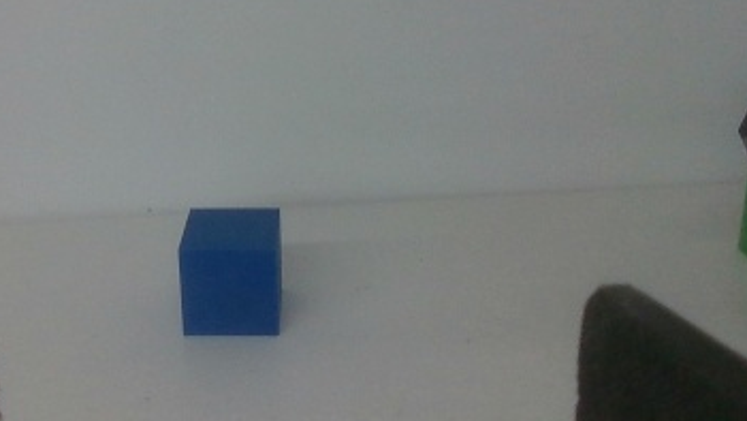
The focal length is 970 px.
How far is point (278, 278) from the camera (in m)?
0.501
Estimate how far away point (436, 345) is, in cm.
50.3
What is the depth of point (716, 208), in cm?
63.8
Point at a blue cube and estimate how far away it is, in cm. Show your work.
Position in the image: (231, 238)
Endpoints: (230, 210), (230, 334)
Span in the image = 334 - 210 = 124 px
Physical span ≈ 6.7 cm
Depth = focal length * physical span / span in the image = 970 * 6.7 / 124 = 52.4 cm
